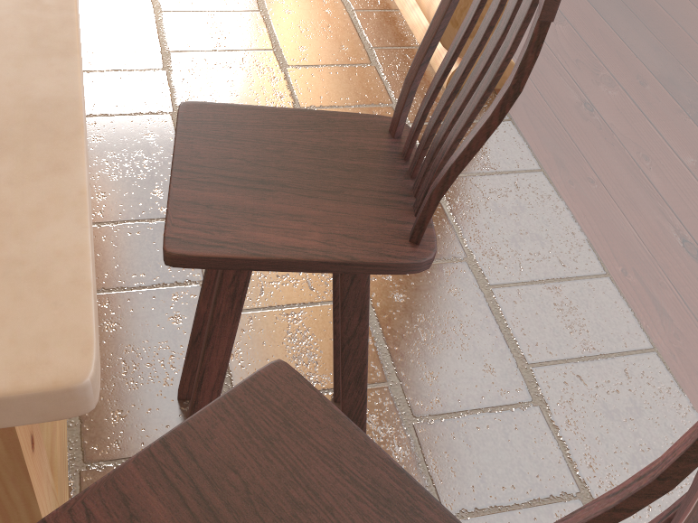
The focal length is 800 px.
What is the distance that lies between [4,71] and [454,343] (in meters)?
1.68

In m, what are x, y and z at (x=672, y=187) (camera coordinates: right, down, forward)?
(1.16, -0.27, 2.92)

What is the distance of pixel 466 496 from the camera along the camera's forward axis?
1922 millimetres

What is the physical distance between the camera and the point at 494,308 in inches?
93.5

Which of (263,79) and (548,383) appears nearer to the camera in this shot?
(548,383)

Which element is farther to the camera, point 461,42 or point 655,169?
point 655,169

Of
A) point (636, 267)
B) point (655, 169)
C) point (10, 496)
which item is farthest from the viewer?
point (655, 169)

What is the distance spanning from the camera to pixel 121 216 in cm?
243

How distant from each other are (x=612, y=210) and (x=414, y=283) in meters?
0.84

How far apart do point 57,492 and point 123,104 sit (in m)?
1.63

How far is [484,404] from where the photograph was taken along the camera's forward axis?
2.12 m

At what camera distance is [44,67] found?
77 cm

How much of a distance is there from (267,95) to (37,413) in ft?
8.37

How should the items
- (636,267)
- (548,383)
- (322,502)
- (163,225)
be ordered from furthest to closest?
1. (636,267)
2. (163,225)
3. (548,383)
4. (322,502)

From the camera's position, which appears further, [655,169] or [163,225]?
[655,169]

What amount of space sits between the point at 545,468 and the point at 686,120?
73.1 inches

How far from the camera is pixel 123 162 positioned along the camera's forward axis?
8.55ft

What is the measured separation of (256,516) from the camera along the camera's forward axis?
35.6 inches

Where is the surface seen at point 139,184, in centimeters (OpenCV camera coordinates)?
(-66, -24, 254)

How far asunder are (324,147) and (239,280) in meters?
0.28

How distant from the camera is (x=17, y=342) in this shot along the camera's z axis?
54 cm

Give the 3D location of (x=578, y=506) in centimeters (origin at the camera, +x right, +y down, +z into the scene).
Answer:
(56, 60, 195)

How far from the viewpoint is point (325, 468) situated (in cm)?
96
